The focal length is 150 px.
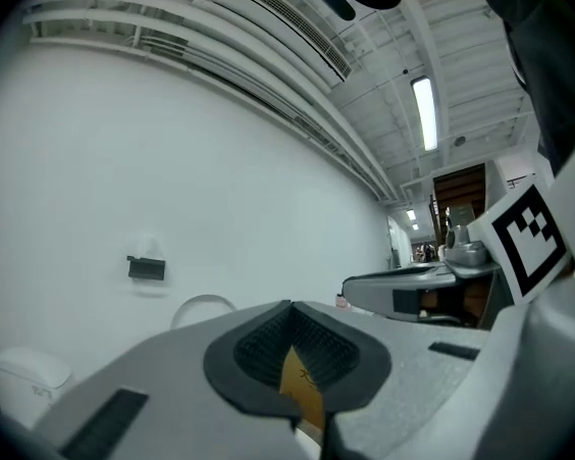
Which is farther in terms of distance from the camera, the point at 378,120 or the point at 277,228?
the point at 378,120

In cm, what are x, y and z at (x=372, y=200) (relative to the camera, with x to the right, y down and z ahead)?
(192.4, -66.8, 317.2)

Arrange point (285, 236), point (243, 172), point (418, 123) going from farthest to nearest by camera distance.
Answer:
1. point (418, 123)
2. point (285, 236)
3. point (243, 172)

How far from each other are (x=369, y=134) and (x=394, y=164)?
41.04 inches

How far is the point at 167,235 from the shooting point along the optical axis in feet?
2.262

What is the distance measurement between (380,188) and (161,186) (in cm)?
341.2

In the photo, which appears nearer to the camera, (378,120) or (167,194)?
(167,194)

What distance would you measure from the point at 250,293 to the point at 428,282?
0.985 m

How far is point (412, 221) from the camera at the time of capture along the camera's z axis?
348.1 centimetres

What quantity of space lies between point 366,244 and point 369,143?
1675 millimetres

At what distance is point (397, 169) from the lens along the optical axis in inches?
103.48

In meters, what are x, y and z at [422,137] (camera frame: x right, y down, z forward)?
(2.120, -1.459, 1.709)

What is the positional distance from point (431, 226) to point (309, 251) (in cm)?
410.5

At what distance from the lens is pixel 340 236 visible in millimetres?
1809

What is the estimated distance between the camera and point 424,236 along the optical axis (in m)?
3.426

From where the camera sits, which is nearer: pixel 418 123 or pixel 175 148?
pixel 175 148

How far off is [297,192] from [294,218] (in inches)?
11.42

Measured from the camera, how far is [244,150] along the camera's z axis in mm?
1128

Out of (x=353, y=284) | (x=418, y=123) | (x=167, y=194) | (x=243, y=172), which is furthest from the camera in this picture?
(x=418, y=123)

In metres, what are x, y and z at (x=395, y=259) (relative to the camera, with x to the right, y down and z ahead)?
(2.426, 0.677, 3.019)

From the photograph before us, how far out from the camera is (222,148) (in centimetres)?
100.2

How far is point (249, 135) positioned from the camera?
1194 mm

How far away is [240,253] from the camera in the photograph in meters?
0.949
